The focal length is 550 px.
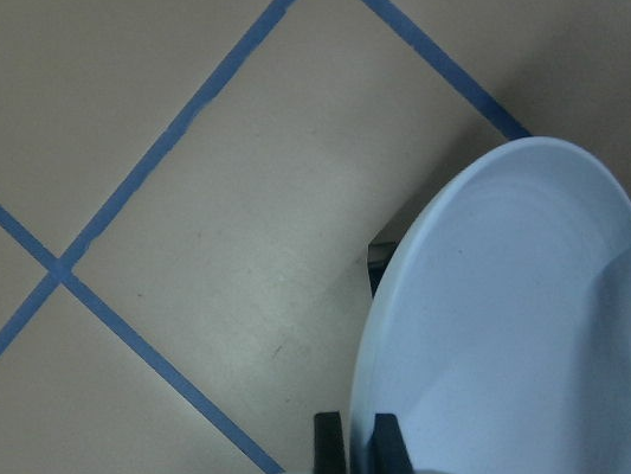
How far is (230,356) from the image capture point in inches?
12.81

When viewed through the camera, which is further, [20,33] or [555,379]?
[20,33]

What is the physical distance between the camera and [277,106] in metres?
0.308

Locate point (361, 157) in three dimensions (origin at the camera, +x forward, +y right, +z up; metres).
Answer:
(0.306, 0.026, 0.044)

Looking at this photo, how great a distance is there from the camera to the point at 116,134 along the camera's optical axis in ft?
1.046

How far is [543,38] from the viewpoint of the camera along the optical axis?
0.952ft

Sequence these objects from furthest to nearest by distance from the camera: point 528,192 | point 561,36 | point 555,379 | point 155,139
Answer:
point 155,139, point 561,36, point 555,379, point 528,192

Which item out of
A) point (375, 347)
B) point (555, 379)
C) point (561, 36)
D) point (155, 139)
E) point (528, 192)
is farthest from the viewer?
point (155, 139)

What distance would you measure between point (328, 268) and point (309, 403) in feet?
0.269

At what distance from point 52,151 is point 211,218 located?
0.103m

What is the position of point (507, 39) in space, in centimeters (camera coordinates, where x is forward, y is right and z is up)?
(29.2, 10.1, 10.3)

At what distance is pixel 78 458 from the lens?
342 millimetres

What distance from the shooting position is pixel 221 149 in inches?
12.35

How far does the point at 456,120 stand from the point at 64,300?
253 mm

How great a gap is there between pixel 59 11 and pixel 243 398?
0.249 meters

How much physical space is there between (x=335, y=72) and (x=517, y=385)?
0.604ft

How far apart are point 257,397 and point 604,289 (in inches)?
7.74

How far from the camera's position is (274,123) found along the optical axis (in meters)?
0.309

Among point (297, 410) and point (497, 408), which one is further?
point (297, 410)

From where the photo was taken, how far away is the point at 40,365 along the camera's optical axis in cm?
33.9

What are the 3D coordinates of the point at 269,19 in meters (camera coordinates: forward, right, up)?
(0.304, -0.025, 0.119)

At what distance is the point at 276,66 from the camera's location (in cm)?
30.6

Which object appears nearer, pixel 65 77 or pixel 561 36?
pixel 561 36
